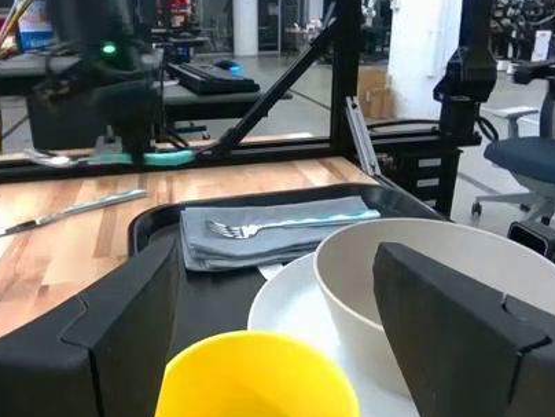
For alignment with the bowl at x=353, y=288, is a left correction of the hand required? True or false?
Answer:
false
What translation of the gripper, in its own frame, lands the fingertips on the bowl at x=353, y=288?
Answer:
right 8.9 cm, down 16.0 cm, forward 22.7 cm
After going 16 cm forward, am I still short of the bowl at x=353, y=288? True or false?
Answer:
true
